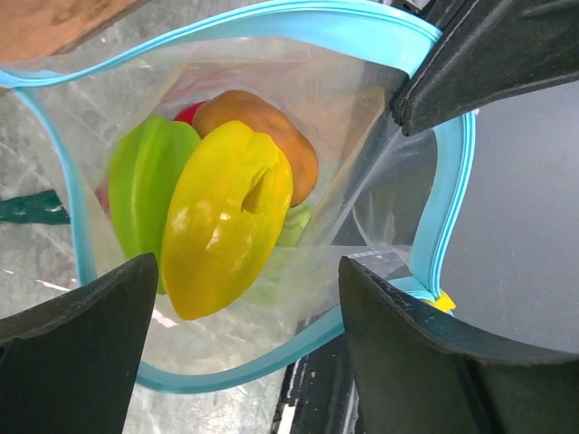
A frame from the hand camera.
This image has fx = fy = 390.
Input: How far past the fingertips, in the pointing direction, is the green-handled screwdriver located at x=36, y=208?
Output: Looks like 4.0 in.
